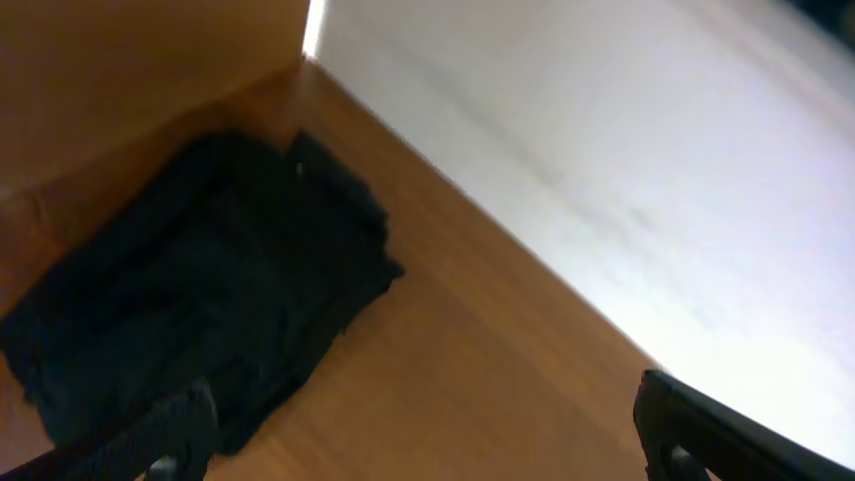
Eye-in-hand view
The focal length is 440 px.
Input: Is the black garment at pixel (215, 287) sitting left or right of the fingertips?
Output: left
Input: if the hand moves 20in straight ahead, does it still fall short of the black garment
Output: no
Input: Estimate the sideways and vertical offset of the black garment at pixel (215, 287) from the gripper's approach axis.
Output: 7.8in to the left, 5.7in down
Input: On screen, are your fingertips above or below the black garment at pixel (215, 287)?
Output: below
